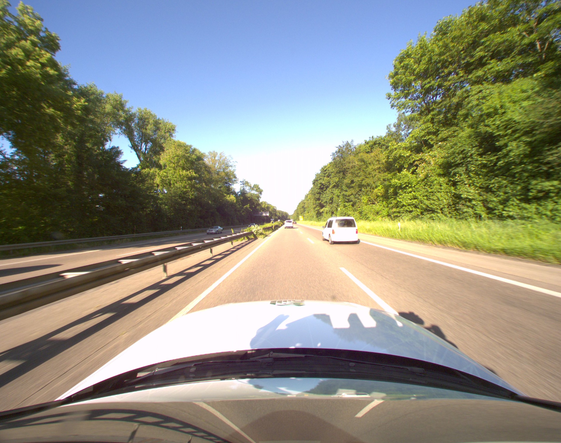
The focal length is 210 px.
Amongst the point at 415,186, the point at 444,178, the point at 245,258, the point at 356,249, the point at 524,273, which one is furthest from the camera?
the point at 415,186

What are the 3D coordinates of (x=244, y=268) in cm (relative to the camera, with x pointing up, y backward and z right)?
(-155, -684, -129)

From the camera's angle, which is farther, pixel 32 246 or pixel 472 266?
pixel 32 246

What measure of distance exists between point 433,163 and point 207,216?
43.2 m

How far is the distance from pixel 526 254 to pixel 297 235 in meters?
16.6

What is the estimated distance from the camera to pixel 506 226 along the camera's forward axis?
9.94 metres

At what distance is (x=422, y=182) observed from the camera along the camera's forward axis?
20.3 meters

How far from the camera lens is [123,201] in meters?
21.6

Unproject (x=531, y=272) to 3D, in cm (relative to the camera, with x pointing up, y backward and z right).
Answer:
(-141, -577, 679)

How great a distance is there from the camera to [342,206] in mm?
45942

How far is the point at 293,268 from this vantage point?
6728 millimetres

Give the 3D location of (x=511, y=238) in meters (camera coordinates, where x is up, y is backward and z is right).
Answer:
(-0.76, -8.87, 9.61)

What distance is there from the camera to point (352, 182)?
39861 millimetres

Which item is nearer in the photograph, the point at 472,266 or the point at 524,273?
the point at 524,273

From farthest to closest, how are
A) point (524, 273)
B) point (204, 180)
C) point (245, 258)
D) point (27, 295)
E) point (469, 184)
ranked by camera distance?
point (204, 180) > point (469, 184) > point (245, 258) > point (524, 273) > point (27, 295)

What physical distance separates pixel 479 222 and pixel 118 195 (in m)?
31.9

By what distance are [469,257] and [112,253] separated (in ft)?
62.6

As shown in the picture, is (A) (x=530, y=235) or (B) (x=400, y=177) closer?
(A) (x=530, y=235)

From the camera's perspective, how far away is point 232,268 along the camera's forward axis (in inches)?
270

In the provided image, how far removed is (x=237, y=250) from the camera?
11.8 metres

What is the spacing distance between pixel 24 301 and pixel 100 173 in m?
22.9

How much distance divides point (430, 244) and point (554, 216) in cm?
488

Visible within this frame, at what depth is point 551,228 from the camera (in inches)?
371
